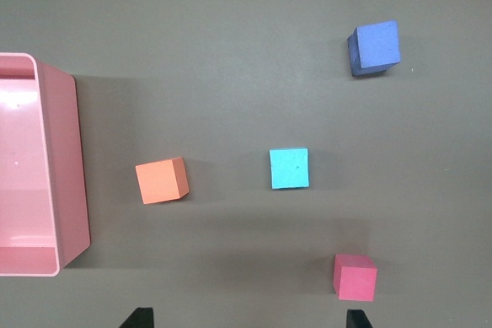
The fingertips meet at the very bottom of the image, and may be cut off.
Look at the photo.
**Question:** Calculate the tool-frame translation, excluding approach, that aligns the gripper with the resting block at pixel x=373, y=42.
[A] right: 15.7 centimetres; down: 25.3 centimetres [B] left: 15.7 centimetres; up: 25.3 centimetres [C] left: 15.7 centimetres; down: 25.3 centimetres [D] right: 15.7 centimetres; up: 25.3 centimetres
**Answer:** D

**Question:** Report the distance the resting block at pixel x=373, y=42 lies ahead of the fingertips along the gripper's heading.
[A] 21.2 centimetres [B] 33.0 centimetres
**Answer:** B

